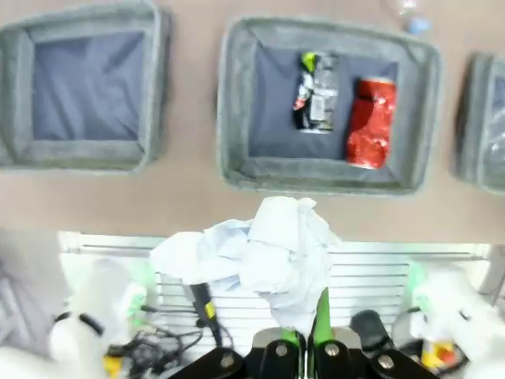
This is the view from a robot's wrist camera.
Looking at the red can located at (374,105), how wide is it? Tell me briefly.
Answer:
Best guess: 5.8 centimeters.
What depth does the camera see the red can located at (374,105) at? Tell me briefly.
Answer:
The red can located at (374,105) sits about 41.9 centimeters away.
